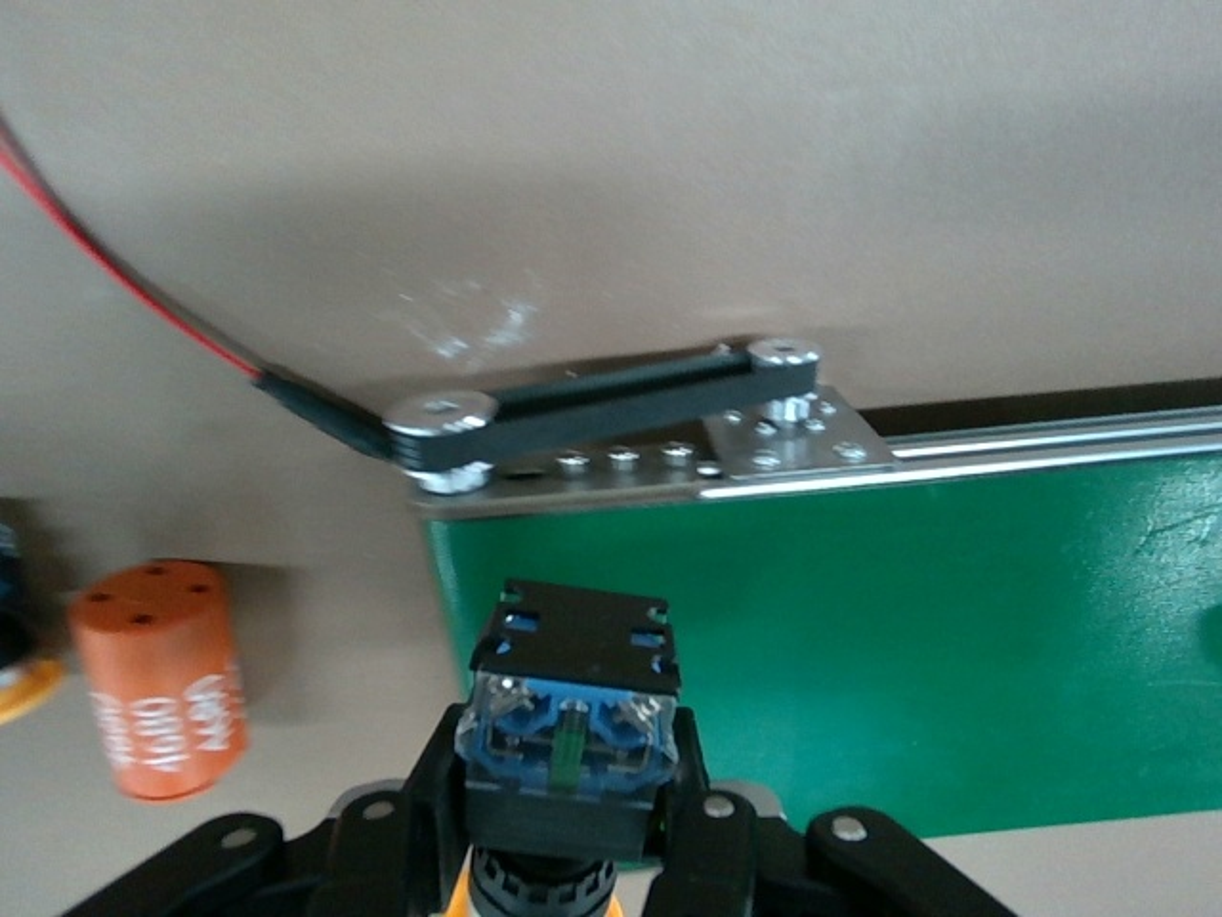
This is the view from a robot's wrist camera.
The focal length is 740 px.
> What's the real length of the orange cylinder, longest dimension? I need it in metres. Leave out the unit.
0.090
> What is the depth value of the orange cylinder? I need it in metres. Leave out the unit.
0.256
